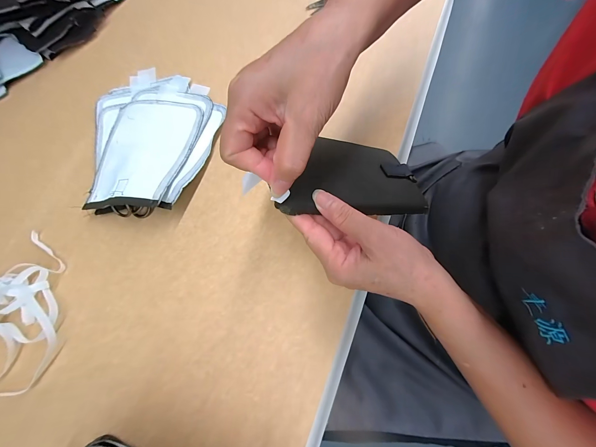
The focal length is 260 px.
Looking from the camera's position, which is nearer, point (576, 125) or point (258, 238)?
point (576, 125)

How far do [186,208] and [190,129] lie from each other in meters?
0.12

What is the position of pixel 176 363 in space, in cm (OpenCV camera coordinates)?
(-13.8, 15.9, 29.2)

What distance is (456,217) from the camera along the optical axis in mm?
305

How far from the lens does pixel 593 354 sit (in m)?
0.16

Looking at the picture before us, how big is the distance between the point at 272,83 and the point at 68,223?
0.36m

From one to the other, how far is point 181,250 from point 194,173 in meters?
0.11

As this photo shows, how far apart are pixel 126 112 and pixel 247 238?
277mm

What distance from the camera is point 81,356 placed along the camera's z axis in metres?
0.30

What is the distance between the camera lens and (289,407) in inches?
10.65

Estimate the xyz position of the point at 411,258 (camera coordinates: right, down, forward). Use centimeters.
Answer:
(8.6, 2.7, 19.6)

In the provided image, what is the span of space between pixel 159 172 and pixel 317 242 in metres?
0.24

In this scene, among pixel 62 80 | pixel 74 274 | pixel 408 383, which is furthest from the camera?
pixel 62 80

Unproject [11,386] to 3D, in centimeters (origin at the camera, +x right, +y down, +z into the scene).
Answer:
(-32.4, 18.5, 29.2)

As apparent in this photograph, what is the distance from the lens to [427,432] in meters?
0.36

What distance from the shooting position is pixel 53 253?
0.34 m

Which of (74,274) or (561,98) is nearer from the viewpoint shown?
(561,98)

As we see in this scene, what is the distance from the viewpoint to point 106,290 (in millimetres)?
324

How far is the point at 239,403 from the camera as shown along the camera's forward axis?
0.28m

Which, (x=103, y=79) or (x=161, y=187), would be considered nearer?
(x=161, y=187)

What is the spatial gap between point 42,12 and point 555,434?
2.608 ft

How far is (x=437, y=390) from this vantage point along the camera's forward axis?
1.169 feet

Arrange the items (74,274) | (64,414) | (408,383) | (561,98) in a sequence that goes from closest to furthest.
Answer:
(561,98) → (64,414) → (74,274) → (408,383)
